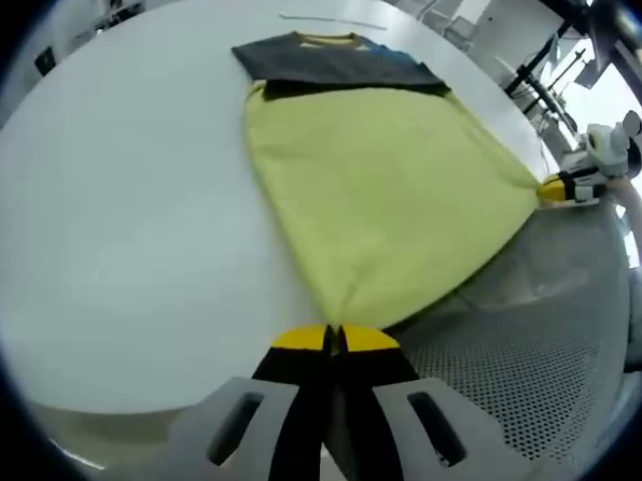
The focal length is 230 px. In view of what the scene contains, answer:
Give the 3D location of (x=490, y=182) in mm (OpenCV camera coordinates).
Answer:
(208, -69, 218)

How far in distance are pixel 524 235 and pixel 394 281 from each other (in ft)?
0.76

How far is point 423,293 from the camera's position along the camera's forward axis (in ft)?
0.48

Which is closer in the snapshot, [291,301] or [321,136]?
[291,301]

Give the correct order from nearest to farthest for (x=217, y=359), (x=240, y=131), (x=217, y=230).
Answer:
1. (x=217, y=359)
2. (x=217, y=230)
3. (x=240, y=131)

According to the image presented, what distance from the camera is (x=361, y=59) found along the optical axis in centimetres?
27.2

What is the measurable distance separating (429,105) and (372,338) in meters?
0.32

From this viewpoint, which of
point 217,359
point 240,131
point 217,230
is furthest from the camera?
point 240,131

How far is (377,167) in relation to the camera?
0.19 m

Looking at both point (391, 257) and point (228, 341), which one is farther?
point (391, 257)

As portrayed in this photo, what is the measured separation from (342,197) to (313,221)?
1.19 inches

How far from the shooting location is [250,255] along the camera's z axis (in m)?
0.15

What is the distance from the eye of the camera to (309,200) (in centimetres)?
16.3

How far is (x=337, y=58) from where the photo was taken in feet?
0.84

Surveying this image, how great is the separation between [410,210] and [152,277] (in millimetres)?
204

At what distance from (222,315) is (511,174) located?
1.231 ft

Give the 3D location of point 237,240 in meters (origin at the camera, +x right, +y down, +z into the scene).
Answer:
(-0.057, 0.000, 0.150)

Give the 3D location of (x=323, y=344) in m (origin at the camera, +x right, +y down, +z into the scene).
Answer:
(0.001, 0.045, 0.090)

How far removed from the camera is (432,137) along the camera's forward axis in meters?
0.23

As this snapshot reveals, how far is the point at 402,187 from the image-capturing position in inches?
7.21

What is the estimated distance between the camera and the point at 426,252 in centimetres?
16.0

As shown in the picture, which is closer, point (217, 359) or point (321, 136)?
point (217, 359)
